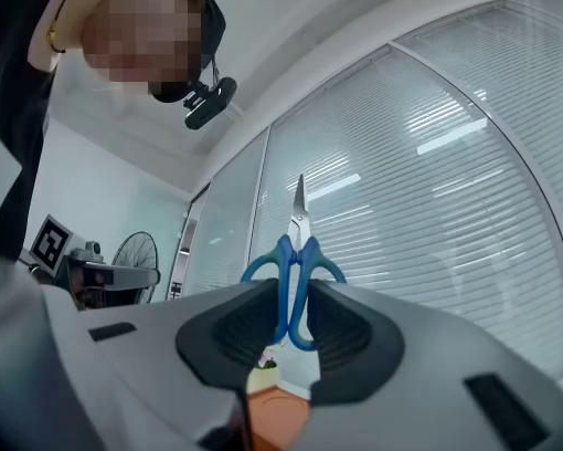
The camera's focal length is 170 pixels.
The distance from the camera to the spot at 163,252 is 229.9 cm.
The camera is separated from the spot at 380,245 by 42.9 cm.
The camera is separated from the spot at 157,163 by 245.7 cm.
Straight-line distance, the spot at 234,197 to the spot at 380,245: 108.4 cm.
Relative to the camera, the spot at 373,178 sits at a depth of 49.6 cm.
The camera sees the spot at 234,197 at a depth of 125.8 cm.
